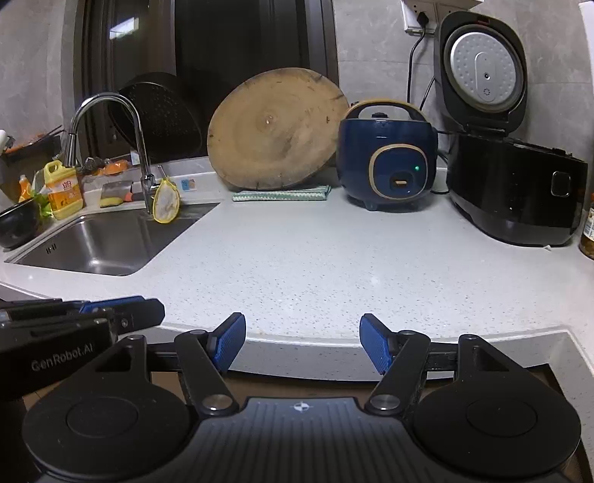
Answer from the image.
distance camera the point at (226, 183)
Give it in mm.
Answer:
816 mm.
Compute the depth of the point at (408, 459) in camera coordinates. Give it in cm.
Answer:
3.7 cm.
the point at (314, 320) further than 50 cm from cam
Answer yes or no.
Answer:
No.
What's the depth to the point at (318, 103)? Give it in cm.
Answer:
64.7 cm.
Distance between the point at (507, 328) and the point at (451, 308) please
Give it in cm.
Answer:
7.1 cm.
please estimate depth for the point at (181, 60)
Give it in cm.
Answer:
77.4 cm.
